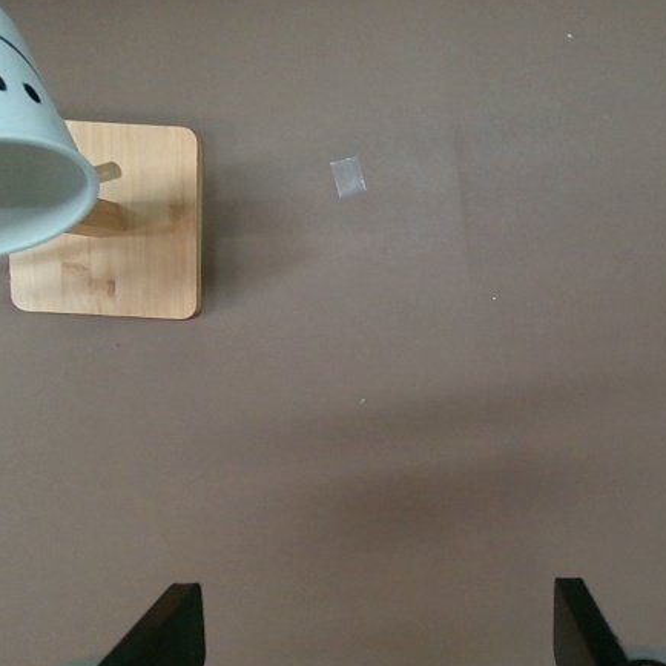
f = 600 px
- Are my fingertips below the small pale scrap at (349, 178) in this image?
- yes
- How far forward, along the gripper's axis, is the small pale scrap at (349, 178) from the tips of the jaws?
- approx. 35.9 centimetres
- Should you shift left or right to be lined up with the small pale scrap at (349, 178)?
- left
